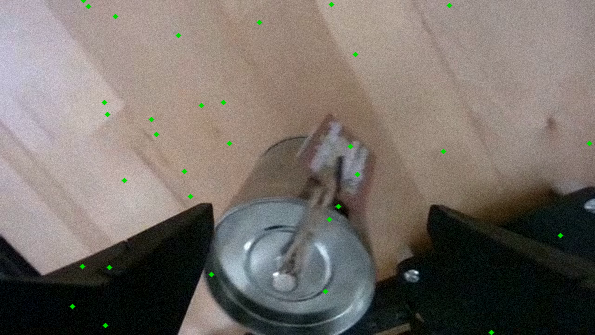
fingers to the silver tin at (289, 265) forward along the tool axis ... 0.7 centimeters
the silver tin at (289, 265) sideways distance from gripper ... Left: 1.3 centimeters
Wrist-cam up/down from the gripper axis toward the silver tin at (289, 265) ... Down
